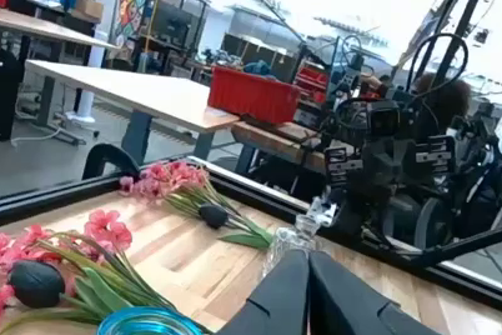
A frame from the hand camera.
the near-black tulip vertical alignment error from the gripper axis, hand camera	down by 12.6 cm
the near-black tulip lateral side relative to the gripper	left
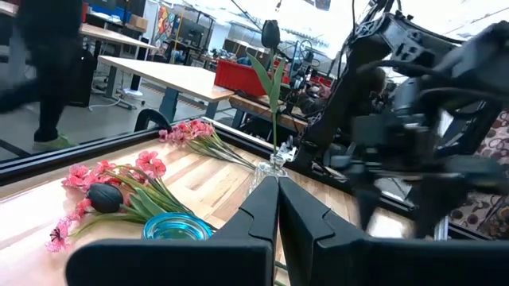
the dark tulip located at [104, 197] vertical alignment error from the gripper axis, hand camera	down by 12.5 cm
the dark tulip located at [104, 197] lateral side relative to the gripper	left
